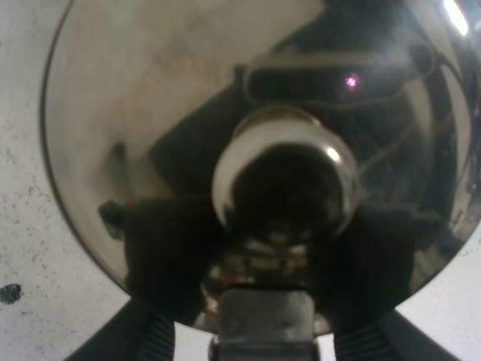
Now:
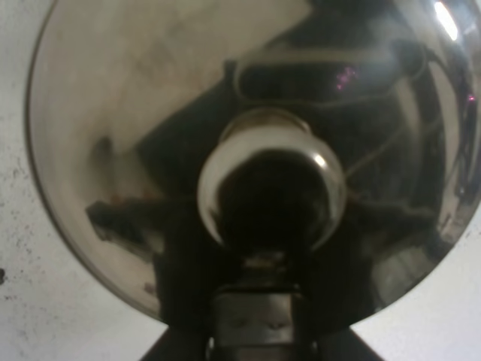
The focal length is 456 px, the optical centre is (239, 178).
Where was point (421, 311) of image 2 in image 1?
[434, 318]
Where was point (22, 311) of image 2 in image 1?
[38, 326]
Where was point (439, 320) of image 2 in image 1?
[452, 325]
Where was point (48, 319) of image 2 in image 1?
[64, 333]
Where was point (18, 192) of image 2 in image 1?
[33, 208]
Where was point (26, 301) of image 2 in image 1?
[43, 316]
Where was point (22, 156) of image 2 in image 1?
[36, 173]
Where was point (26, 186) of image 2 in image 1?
[41, 202]
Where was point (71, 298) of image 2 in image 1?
[86, 312]
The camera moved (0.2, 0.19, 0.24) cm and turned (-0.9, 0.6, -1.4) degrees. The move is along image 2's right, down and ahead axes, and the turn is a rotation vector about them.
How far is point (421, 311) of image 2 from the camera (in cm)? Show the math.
Match in image 1: (434, 318)
Lens distortion: small
With the camera's turn undone = (434, 318) rotated by (0.9, -0.6, 1.4) degrees = (424, 314)
Shift in x = 424 - 421 = 3 px, too small to triangulate
Estimated depth ≈ 18.6 cm
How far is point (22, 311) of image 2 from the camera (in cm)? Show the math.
Match in image 1: (38, 326)
Lens distortion: small
With the camera's turn undone = (38, 326) rotated by (0.9, -0.6, 1.4) degrees = (30, 314)
Shift in x = 30 - 22 = 8 px, too small to triangulate
Estimated depth ≈ 18.7 cm
